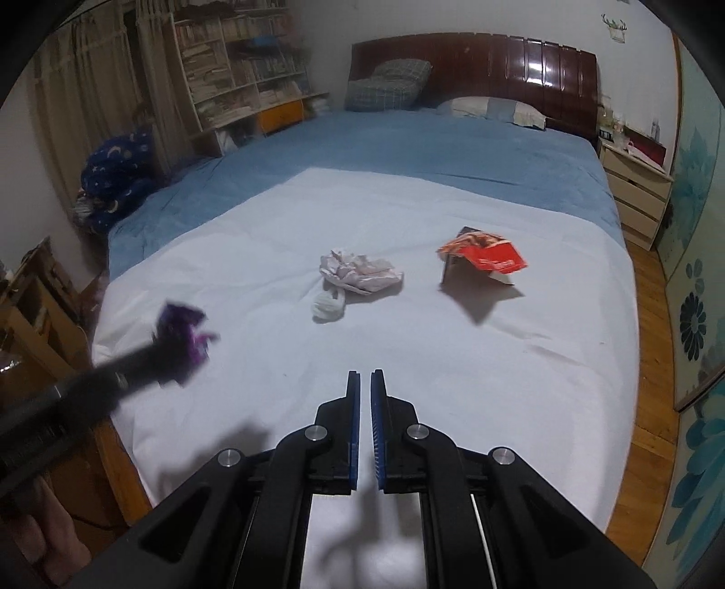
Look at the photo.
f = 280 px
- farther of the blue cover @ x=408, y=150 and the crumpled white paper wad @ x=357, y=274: the blue cover
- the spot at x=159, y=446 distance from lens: 179 mm
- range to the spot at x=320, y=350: 248 mm
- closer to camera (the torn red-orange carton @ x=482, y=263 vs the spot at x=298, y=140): the torn red-orange carton @ x=482, y=263
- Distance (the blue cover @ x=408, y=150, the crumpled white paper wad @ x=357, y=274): 671 mm
